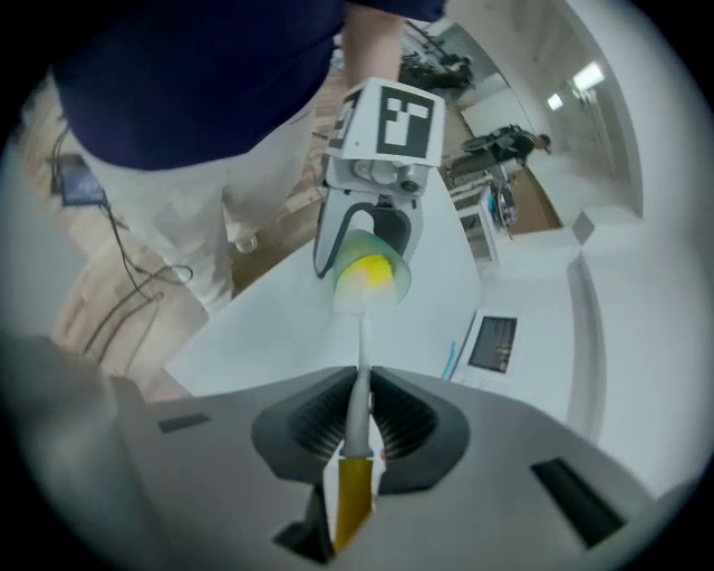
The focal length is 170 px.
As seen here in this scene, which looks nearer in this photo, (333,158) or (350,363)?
(333,158)

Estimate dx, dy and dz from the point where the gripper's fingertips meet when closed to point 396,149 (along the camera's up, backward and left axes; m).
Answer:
(0.159, -0.004, -0.034)

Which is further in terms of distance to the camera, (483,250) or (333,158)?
(483,250)

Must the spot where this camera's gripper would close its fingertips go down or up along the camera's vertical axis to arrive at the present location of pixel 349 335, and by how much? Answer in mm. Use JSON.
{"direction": "down", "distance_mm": 53}

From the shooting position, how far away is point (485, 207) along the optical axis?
1.014 m

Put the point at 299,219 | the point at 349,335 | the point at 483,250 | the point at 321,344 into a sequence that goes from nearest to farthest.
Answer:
the point at 321,344
the point at 349,335
the point at 299,219
the point at 483,250

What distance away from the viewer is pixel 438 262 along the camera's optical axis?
0.554m

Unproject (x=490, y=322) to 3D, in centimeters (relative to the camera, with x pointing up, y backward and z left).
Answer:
(-17.1, -64.3, -57.8)

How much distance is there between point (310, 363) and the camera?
29.6cm

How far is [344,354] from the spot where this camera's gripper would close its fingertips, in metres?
0.251

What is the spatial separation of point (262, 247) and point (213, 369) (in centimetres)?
110.1

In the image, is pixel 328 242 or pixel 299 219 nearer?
pixel 328 242

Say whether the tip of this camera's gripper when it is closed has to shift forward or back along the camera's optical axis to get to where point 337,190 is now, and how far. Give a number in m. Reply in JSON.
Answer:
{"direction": "forward", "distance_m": 0.036}

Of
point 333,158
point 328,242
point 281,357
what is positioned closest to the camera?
point 333,158

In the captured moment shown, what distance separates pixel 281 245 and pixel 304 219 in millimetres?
285

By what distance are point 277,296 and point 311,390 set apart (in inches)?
9.10

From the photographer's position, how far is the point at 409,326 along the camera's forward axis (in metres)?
0.461

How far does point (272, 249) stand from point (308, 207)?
448 mm

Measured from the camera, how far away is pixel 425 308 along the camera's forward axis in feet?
1.657

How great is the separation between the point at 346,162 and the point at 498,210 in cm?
141.8

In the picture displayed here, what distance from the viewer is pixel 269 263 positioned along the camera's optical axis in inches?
44.74

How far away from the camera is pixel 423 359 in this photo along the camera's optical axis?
50.4cm

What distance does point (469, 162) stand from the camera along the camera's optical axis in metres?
1.590

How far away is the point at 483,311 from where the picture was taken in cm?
70.2

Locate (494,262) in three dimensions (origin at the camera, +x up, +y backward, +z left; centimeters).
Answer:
(18.6, -119.7, -111.5)

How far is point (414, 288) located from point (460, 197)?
1572mm

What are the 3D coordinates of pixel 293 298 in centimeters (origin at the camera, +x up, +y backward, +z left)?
(-2.4, -28.3, 11.8)
